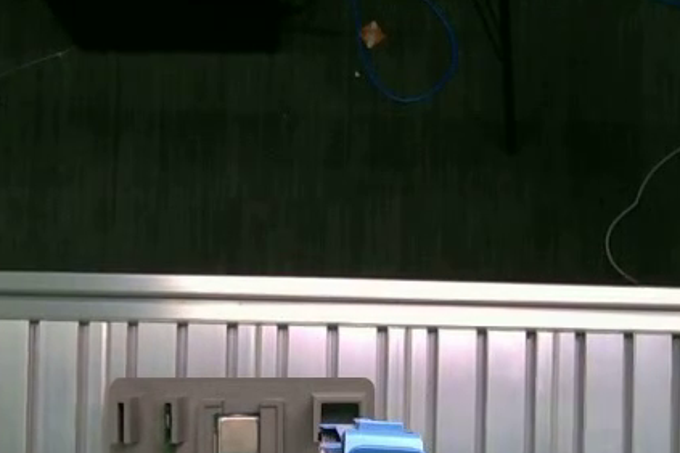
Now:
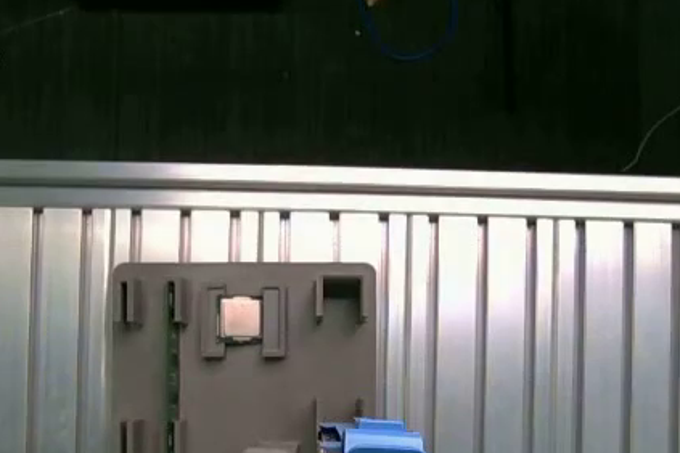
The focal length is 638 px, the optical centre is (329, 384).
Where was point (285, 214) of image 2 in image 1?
[283, 327]
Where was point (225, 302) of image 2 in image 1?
[223, 421]
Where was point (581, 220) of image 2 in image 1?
[580, 332]
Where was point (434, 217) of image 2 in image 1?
[433, 330]
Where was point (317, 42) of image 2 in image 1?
[316, 85]
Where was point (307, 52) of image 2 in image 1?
[306, 94]
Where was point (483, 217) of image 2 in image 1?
[482, 330]
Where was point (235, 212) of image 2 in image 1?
[232, 325]
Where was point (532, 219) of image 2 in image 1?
[532, 331]
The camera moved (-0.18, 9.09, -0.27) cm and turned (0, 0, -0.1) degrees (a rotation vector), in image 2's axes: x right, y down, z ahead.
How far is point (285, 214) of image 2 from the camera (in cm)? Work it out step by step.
Same point in image 1: (283, 327)
Lens distortion: small
With the camera's turn undone = (283, 327) rotated by (0, 0, 0.1) degrees = (283, 327)
Disparity in y = 327 - 214 = 113 px
Pixels from centre = 327 - 384 = -57 px
Depth = (focal length * move down - pixels from centre * move ahead) / disparity = (638 * 9.09 - (-57) * (-0.27)) / 113 = (5799.42 - 15.39) / 113 = 5784.03 / 113 = 51.2 cm
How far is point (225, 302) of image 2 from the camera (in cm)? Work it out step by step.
Same point in image 1: (223, 421)
Lens distortion: small
With the camera's turn undone = (223, 421) rotated by (0, 0, 0.1) degrees = (223, 421)
Disparity in y = 421 - 302 = 119 px
Pixels from centre = 421 - 384 = 37 px
Depth = (focal length * move down - pixels from centre * move ahead) / disparity = (638 * 9.09 - 37 * (-0.27)) / 119 = (5799.42 - (-9.99)) / 119 = 5809.41 / 119 = 48.8 cm
